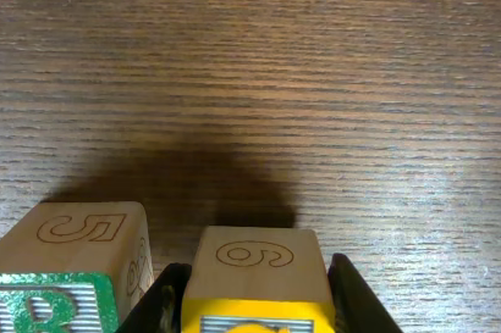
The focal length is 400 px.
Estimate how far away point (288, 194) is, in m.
0.11
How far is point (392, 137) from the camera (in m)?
0.10
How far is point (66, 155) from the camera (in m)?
0.10
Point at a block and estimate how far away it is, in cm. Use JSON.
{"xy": [257, 318], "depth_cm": 7.9}
